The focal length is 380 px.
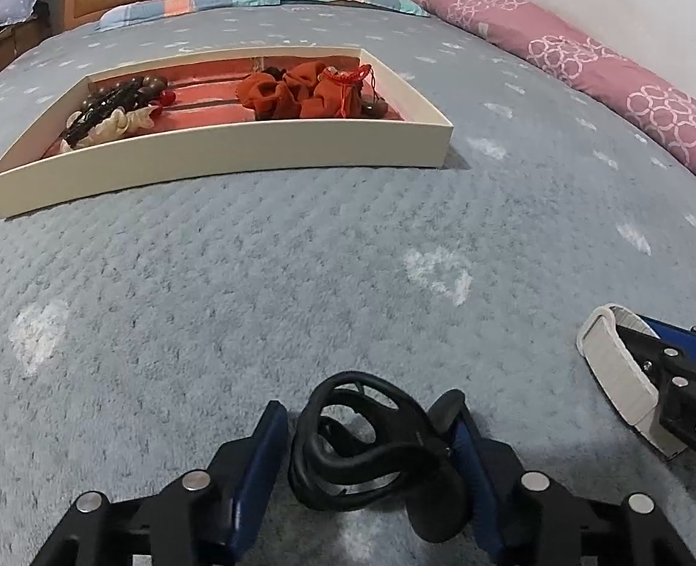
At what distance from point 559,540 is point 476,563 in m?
0.056

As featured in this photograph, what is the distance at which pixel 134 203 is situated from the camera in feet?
0.647

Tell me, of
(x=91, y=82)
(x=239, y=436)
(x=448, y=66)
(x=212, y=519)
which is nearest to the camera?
(x=212, y=519)

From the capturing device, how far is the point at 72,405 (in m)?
0.112

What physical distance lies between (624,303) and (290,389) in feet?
0.660

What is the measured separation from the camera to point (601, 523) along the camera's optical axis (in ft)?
0.183

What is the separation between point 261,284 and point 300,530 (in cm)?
10.3

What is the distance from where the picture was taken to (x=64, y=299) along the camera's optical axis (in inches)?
5.71

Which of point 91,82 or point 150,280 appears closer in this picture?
point 150,280

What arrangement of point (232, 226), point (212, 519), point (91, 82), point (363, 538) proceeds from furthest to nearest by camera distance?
point (91, 82)
point (232, 226)
point (363, 538)
point (212, 519)

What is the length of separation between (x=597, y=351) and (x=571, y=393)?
0.076 feet

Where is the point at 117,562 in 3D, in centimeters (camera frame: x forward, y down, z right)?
(5.1, 5.6, -4.9)

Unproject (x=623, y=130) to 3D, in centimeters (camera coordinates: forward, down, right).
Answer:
(50.5, -29.0, 48.8)

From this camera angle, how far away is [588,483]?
10.9 cm

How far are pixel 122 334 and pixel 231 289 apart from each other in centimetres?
5.3

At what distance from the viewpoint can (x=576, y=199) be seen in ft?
0.867

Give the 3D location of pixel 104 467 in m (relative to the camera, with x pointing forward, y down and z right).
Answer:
(0.099, 0.061, -0.086)

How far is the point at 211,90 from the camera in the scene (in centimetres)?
33.4

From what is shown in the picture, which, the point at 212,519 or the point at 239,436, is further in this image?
the point at 239,436

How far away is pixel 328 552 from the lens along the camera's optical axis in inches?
3.61

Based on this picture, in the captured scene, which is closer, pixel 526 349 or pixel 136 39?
pixel 526 349

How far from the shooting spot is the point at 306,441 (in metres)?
0.091

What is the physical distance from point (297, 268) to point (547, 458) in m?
0.135
